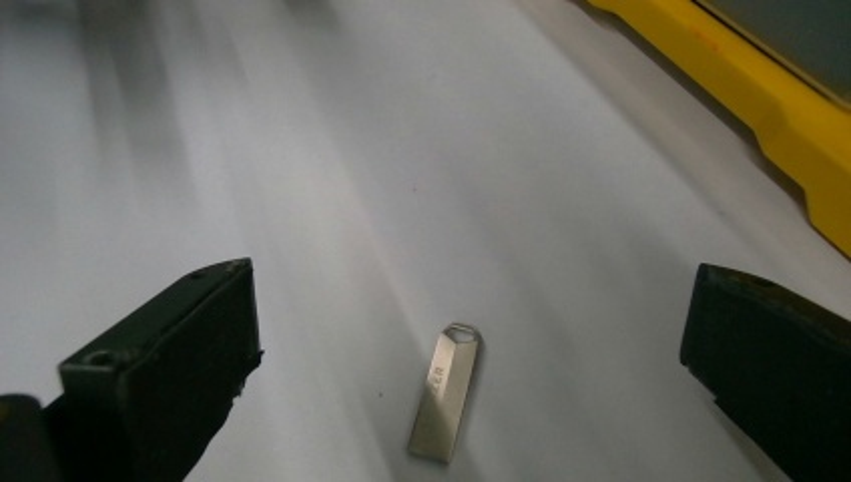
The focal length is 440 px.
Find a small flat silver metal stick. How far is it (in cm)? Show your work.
Location: (444, 392)
Endpoints: (424, 387), (467, 397)
Apparent size = sqrt((467 - 424)^2 + (397 - 387)^2) = 44 px
Physical size ≈ 1.3 cm
Distance from the camera = focal length * physical size / apparent size = 440 * 1.3 / 44 = 13.0 cm
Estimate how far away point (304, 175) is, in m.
0.174
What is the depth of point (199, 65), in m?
0.214
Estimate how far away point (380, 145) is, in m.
0.177
